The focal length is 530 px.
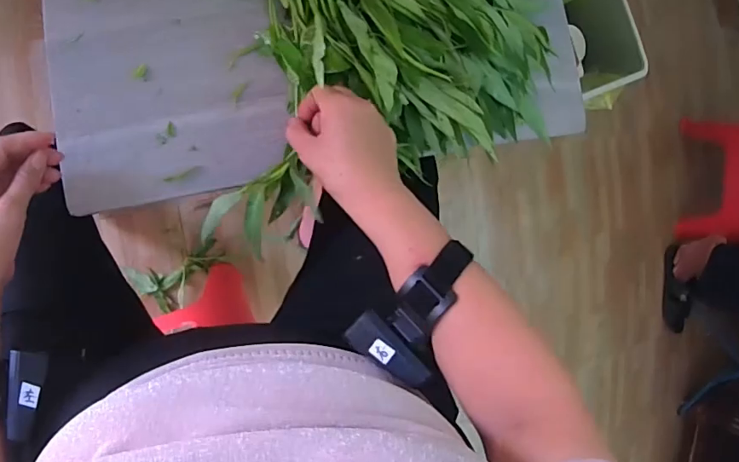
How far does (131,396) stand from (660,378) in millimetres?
1663

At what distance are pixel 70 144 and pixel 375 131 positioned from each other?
25.8cm

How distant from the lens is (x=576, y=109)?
22.81 inches

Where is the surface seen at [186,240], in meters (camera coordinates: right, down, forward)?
(-0.316, 0.016, 0.875)

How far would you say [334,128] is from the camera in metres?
0.394

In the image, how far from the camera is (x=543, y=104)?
0.563m

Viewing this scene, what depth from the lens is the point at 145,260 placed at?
33.49 inches

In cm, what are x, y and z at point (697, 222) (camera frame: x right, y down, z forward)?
(99.7, -2.6, 136.5)

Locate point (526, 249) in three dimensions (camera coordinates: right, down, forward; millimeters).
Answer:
(369, 43, 1195)

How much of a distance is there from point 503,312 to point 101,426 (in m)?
0.259

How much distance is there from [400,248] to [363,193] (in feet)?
0.159

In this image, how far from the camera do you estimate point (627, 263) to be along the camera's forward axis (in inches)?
52.99

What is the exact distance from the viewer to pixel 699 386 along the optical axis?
1570 mm

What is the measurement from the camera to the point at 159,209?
841 millimetres

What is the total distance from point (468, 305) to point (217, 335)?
9.29 inches

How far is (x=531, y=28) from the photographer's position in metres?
0.473

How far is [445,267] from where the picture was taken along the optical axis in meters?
0.366
